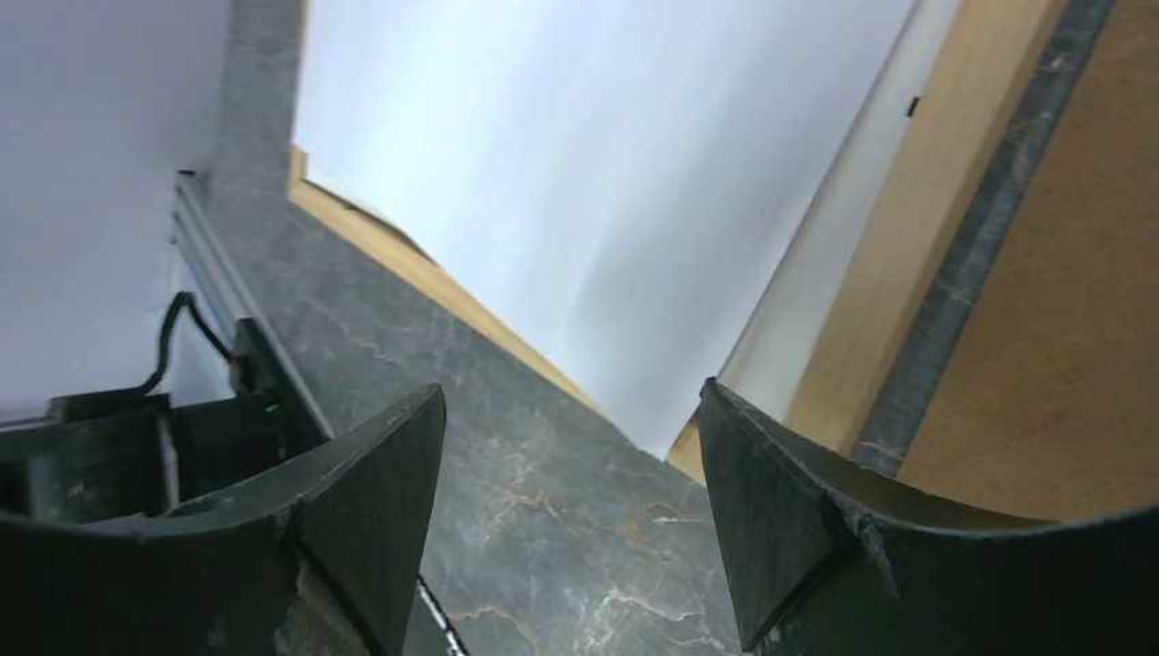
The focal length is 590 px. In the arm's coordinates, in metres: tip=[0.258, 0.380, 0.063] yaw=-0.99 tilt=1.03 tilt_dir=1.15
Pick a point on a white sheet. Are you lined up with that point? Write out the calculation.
White sheet: at (589, 142)
Where the gripper would land if lowered straight down: (668, 376)
Offset right in the image ≈ -0.038 m
Offset up in the image ≈ 0.077 m
Image right, in the arm's axes = (cos(yaw), sin(yaw)) = (cos(-0.99), sin(-0.99)) = (0.549, -0.836)
Image up, in the arm's axes = (-sin(yaw), cos(yaw)) = (0.836, 0.549)
Move = offset right × image right + offset up × image up = -0.038 × (0.549, -0.836) + 0.077 × (0.836, 0.549) = (0.044, 0.074) m
New position = tip + move = (0.258, 0.380) + (0.044, 0.074) = (0.302, 0.454) m
Length of the move = √(0.044² + 0.074²) = 0.086 m
Lined up (within 0.02 m)? 0.086 ≥ 0.02, so no
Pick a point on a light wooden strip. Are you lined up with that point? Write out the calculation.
Light wooden strip: at (999, 30)
Where the gripper would land if lowered straight down: (668, 376)
Offset right in the image ≈ 0.081 m
Offset up in the image ≈ 0.082 m
Image right, in the arm's axes = (cos(yaw), sin(yaw)) = (cos(-0.99), sin(-0.99)) = (0.549, -0.836)
Image up, in the arm's axes = (-sin(yaw), cos(yaw)) = (0.836, 0.549)
Move = offset right × image right + offset up × image up = 0.081 × (0.549, -0.836) + 0.082 × (0.836, 0.549) = (0.113, -0.023) m
New position = tip + move = (0.258, 0.380) + (0.113, -0.023) = (0.371, 0.357) m
Length of the move = √(0.113² + (-0.023)²) = 0.115 m
Lined up (within 0.02 m)? 0.115 ≥ 0.02, so no
